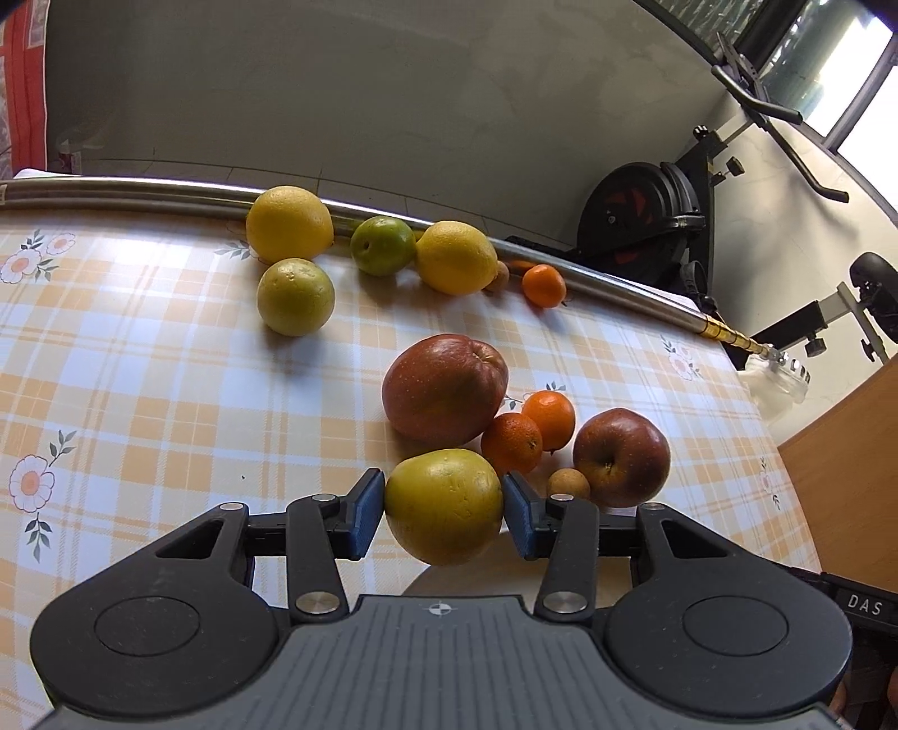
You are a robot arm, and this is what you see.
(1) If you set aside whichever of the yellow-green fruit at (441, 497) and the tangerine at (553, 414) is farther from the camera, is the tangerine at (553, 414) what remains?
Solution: no
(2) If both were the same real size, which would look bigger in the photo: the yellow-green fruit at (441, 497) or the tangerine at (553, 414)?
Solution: the yellow-green fruit
